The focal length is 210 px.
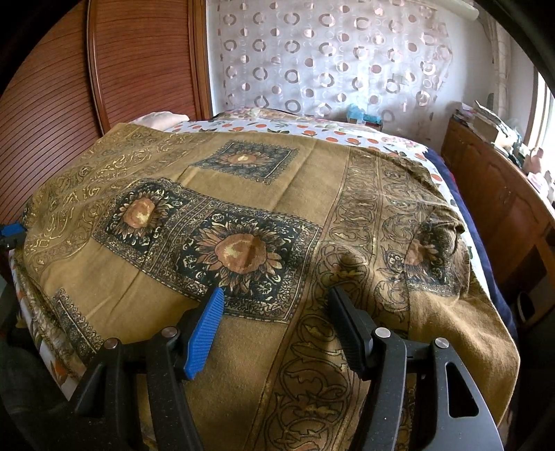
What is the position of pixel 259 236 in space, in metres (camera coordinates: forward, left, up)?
(0.141, 0.010, 0.001)

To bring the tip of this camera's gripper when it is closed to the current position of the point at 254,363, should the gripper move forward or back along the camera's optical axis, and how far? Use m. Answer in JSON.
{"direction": "back", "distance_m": 0.039}

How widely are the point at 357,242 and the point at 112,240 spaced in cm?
19.2

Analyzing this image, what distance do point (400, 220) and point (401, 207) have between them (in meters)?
0.02

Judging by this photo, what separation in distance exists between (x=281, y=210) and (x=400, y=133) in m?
2.01

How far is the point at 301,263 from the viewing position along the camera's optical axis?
0.419 ft

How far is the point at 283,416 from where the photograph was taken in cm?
7.3

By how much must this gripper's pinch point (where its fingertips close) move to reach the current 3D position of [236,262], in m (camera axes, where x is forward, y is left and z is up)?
(0.001, 0.024, 0.022)

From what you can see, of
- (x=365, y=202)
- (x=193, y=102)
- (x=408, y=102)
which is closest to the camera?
(x=365, y=202)

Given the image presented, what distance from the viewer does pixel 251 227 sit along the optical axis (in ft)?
0.48

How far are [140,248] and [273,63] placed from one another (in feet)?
6.70

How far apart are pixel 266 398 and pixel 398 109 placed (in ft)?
6.84

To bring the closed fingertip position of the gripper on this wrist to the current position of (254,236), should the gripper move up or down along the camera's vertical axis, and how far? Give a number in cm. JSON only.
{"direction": "up", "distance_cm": 3.8}

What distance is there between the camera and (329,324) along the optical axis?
0.342 feet

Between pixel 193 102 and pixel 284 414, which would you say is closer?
pixel 284 414

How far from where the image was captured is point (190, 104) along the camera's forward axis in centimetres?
105.0

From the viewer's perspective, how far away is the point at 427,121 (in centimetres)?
135.9

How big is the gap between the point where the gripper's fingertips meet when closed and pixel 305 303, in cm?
2.2

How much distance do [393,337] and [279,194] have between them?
13.9cm

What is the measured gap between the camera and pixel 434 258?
0.13 metres

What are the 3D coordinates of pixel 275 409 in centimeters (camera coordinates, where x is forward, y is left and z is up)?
(7.5, 0.0, -7.7)

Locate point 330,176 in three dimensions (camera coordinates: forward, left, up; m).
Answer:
(0.205, -0.055, 0.062)

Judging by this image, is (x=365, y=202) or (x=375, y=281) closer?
(x=375, y=281)

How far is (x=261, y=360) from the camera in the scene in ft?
0.30

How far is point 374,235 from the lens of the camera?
147mm

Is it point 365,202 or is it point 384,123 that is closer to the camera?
point 365,202

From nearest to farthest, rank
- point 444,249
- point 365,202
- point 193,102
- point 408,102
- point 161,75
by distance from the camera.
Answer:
1. point 444,249
2. point 365,202
3. point 161,75
4. point 193,102
5. point 408,102
